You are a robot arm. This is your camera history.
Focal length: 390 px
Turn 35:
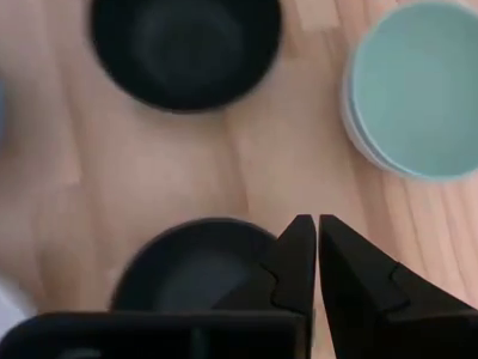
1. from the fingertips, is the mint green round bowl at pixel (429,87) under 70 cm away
Yes
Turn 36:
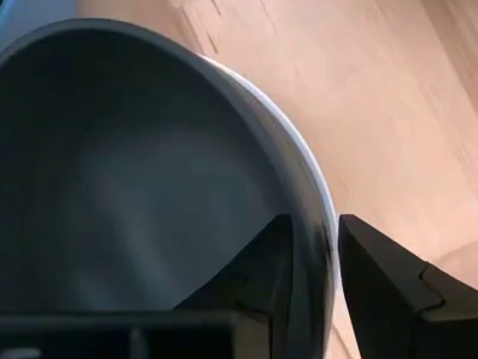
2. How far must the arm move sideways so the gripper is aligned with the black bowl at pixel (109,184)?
I'd say 8.4 cm to the left.
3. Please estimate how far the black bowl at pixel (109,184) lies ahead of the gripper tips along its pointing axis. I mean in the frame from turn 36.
I'd say 5.3 cm.
